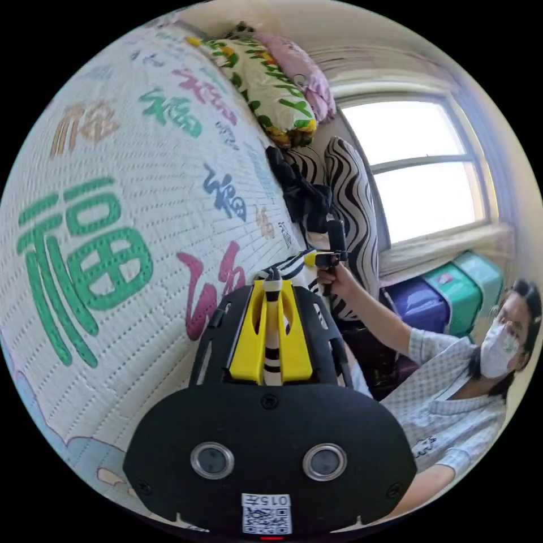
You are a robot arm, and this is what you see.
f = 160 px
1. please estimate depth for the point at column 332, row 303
Roughly 74.7 centimeters
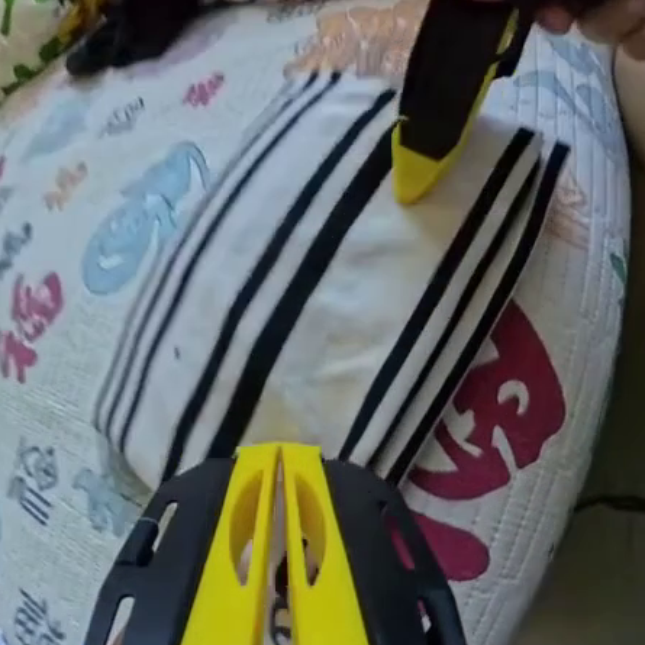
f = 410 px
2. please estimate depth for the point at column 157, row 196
Roughly 34.0 centimeters
